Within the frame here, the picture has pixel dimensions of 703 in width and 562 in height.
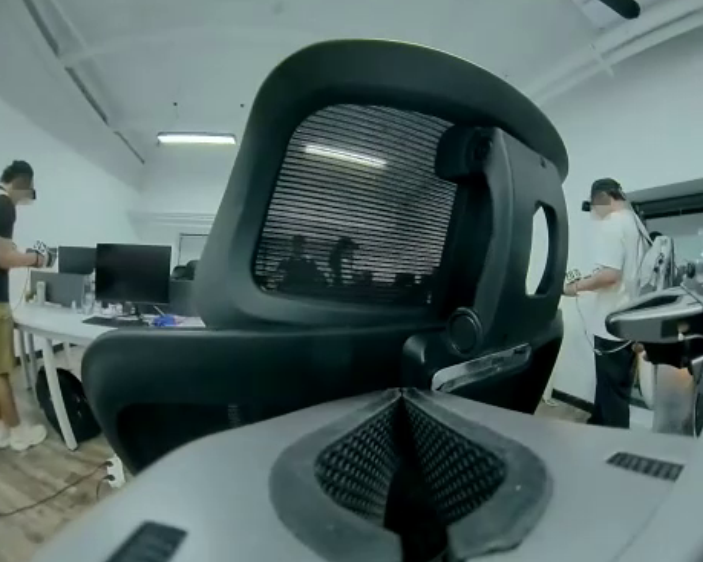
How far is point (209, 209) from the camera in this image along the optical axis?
4011mm

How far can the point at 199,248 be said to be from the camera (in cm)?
428.0

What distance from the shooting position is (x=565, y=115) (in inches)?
52.50

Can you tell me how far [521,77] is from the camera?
1.557 meters

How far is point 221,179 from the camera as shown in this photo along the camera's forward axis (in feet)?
13.098

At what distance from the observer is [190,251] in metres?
4.240

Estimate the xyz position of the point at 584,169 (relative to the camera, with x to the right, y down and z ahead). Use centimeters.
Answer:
(197.8, -100.4, 125.9)

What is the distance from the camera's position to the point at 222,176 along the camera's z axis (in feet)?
13.092

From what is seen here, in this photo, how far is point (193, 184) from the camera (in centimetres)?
389.2

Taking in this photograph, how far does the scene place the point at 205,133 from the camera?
2714mm
